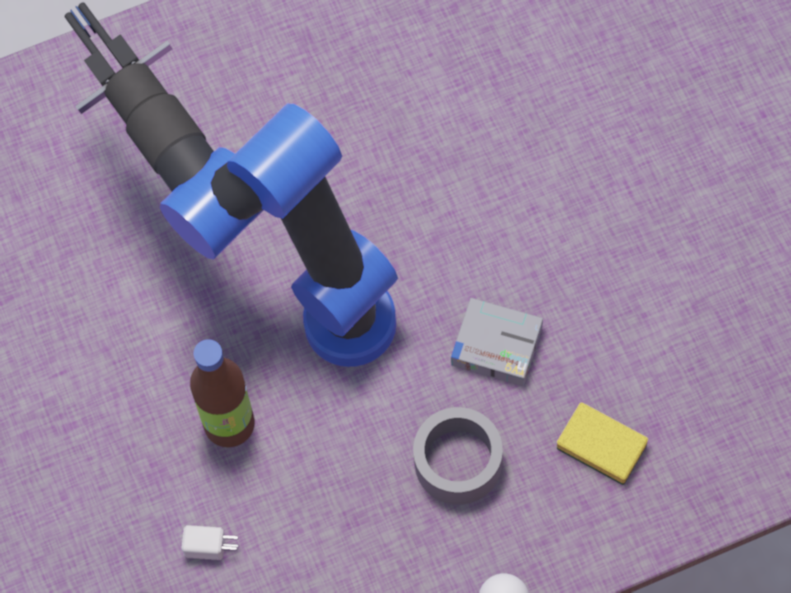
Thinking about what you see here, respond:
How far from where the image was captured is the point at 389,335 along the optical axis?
8.986 ft

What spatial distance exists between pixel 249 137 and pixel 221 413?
0.414 metres

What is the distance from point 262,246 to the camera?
9.254ft

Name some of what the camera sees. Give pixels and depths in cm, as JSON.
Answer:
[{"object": "plug", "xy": [205, 543], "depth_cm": 265.2}]

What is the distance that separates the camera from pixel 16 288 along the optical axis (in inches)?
110.67

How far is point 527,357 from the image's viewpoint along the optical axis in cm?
272.5

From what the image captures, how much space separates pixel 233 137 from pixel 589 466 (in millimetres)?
597

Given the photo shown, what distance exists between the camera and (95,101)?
2.599 m

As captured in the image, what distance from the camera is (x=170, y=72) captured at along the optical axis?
2.913 meters

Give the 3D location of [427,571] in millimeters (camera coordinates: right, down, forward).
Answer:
(36, 311, 2664)

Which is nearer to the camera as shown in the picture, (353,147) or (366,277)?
(366,277)

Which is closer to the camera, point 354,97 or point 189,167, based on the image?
point 189,167

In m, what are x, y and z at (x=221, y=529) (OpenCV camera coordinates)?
(-0.196, 0.263, 2.658)

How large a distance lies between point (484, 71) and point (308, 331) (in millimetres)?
411

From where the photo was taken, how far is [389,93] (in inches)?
113.83

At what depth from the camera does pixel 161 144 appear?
99.65 inches

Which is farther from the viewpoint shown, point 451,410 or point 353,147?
point 353,147

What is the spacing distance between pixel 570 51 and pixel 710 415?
497 mm
